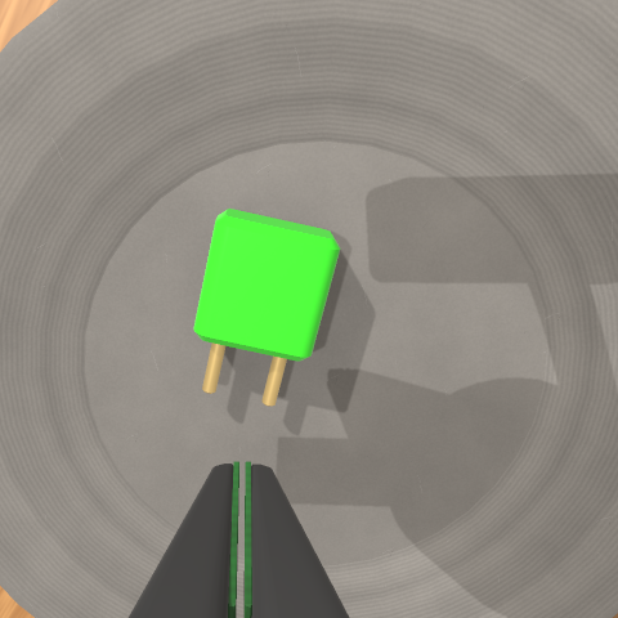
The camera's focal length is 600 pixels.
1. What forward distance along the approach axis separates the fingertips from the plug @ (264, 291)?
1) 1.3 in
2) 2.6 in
2)
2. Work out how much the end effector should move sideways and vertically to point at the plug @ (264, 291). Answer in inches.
0.2 in to the right, then 0.5 in up
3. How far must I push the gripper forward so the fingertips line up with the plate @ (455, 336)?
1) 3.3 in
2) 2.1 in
1)
